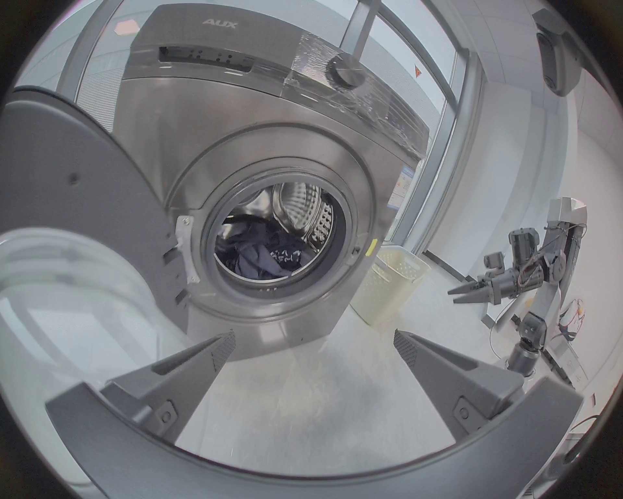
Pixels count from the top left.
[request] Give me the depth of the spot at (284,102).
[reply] 17.7 cm
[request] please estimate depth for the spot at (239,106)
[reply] 15.9 cm
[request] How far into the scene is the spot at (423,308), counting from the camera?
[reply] 107.8 cm
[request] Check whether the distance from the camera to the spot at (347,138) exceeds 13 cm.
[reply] Yes
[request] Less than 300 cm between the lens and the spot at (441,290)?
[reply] Yes
